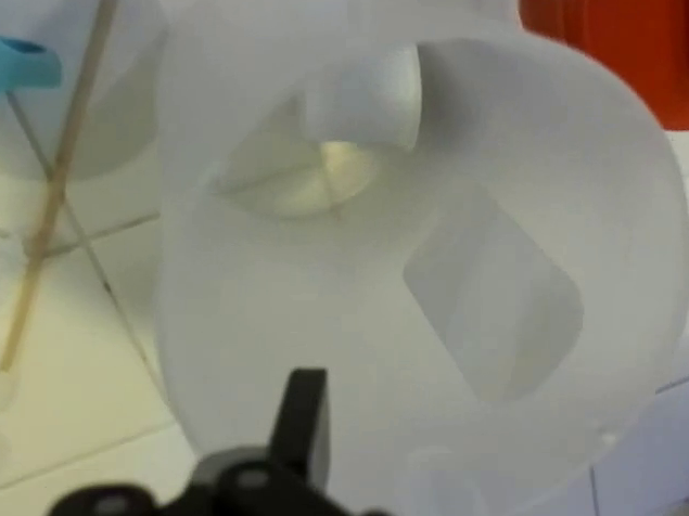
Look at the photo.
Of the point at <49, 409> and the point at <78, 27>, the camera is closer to the point at <78, 27>.
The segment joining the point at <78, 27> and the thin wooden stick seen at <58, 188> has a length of 6.8 cm.
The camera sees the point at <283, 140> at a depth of 36.2 cm.
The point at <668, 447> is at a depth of 52.0 cm.
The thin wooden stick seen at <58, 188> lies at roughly 35.2 cm from the camera.
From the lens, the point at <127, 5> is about 32.8 cm away.
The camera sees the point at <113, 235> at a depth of 36.7 cm.
